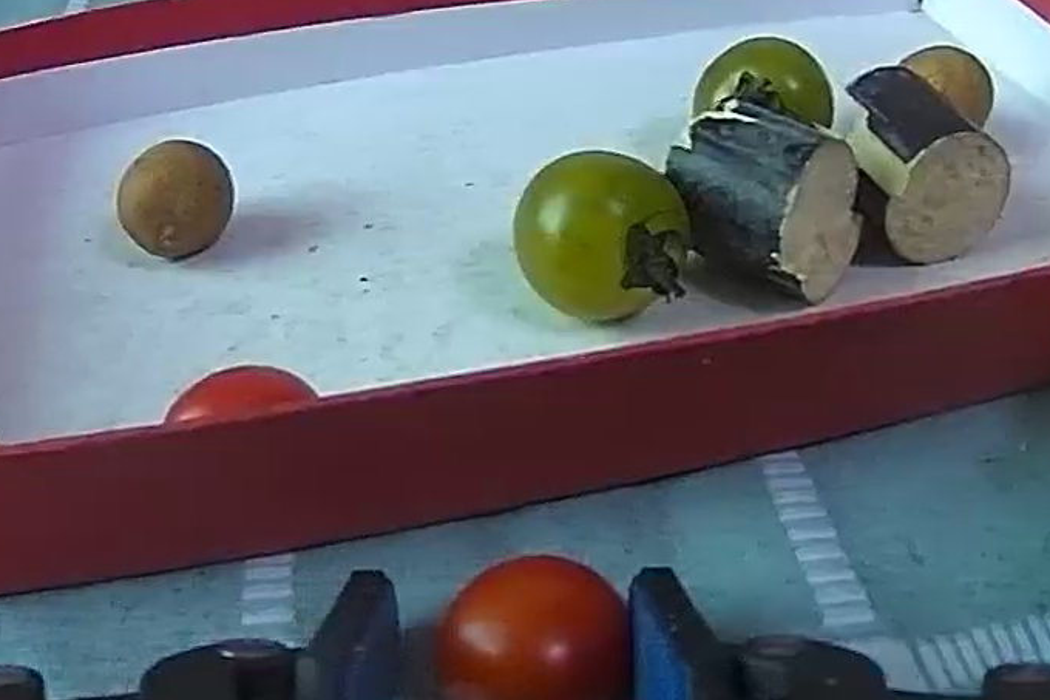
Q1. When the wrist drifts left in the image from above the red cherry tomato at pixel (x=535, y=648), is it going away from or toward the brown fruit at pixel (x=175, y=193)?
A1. toward

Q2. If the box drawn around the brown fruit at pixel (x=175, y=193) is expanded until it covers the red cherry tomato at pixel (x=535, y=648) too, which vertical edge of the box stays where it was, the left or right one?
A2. left

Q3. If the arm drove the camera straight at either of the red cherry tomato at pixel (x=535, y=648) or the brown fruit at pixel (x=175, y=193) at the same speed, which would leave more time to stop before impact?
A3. the brown fruit

